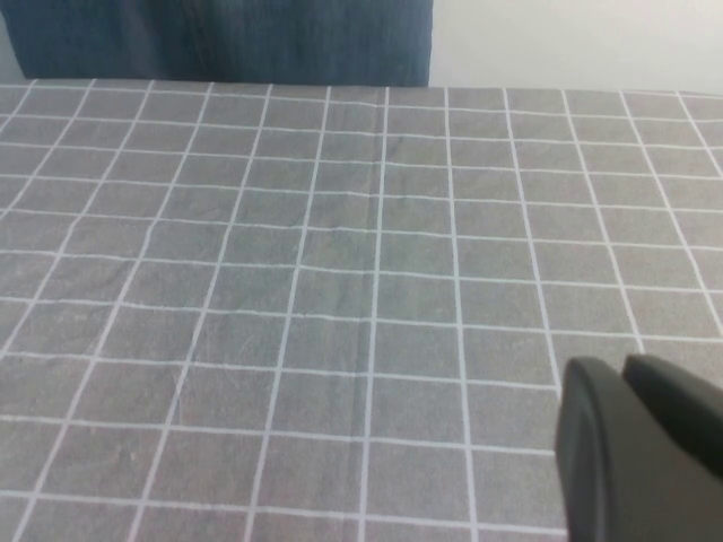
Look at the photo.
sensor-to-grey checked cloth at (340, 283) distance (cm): 42.7
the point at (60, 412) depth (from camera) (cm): 34.6
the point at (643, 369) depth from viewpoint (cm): 10.8
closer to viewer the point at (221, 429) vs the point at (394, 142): point at (221, 429)
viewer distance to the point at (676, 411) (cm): 9.6
